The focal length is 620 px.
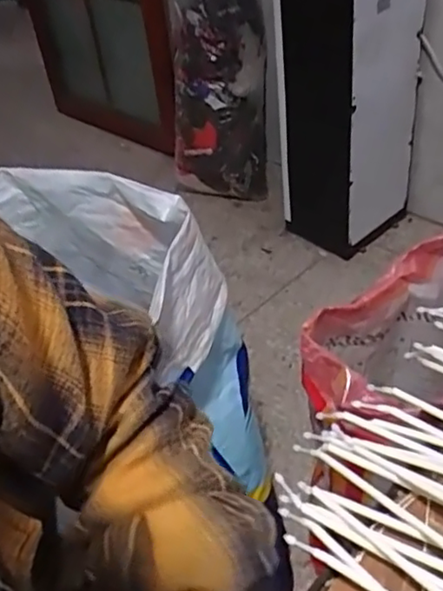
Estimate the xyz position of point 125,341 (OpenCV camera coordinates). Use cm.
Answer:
(-4.9, 2.4, 31.9)

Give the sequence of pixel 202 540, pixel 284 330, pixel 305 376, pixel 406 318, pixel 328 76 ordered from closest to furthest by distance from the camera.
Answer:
pixel 202 540
pixel 305 376
pixel 406 318
pixel 328 76
pixel 284 330

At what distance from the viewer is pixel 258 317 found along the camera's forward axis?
151.8 centimetres

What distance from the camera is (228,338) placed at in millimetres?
757

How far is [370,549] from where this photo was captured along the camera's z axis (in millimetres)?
398

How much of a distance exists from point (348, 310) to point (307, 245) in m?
1.001

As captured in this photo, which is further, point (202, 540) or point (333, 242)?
point (333, 242)

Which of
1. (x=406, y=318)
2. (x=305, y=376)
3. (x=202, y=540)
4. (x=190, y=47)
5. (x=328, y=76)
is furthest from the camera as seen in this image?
(x=190, y=47)

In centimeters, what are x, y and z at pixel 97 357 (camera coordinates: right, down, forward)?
(-6.1, 3.1, 30.9)

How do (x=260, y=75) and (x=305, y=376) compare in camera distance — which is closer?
(x=305, y=376)

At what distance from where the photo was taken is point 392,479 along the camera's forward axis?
428 mm

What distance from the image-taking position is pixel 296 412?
1.312 meters

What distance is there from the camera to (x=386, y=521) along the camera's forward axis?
16.07 inches

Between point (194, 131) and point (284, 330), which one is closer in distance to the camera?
point (284, 330)

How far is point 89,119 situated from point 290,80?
3.813 feet

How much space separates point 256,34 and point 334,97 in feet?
1.399

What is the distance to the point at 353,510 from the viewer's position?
413 millimetres

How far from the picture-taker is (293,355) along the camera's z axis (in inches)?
56.54

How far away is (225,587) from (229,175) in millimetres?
1610

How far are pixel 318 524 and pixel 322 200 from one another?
126.3 centimetres

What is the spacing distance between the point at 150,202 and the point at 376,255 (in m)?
1.126

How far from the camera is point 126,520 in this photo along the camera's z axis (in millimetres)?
308

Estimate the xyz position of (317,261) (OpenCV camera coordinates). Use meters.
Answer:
(0.258, -0.093, 1.660)
